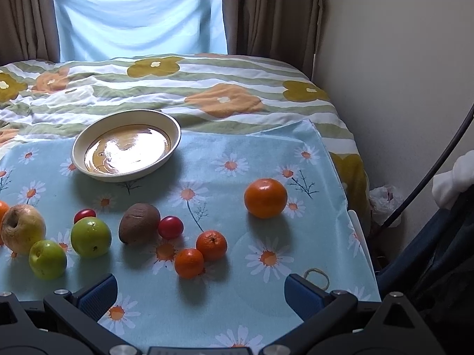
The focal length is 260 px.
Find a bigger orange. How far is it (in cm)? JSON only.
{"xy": [265, 198], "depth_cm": 34.1}
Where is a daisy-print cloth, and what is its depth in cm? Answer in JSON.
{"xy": [231, 167], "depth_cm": 43.6}
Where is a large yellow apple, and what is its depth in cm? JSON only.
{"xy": [22, 228], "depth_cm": 29.3}
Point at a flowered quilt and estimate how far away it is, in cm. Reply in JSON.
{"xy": [91, 87], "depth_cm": 101.6}
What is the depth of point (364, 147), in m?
0.925
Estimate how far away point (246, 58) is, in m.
1.233
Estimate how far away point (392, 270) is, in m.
0.376
